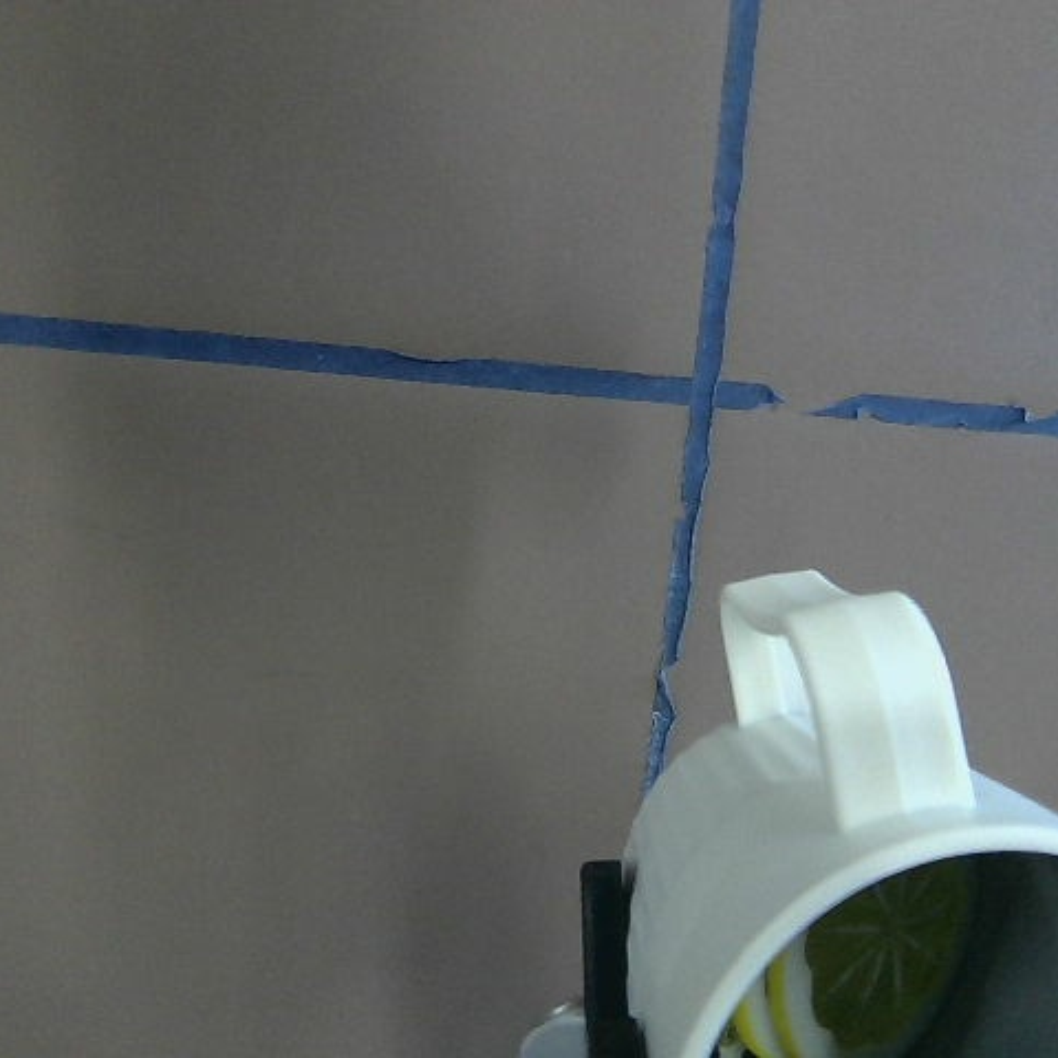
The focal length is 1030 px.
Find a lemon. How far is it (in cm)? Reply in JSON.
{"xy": [884, 953], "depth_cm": 21.8}
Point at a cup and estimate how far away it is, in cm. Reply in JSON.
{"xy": [836, 787], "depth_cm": 17.6}
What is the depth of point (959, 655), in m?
0.404
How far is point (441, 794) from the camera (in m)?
0.388
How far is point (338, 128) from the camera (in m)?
0.335
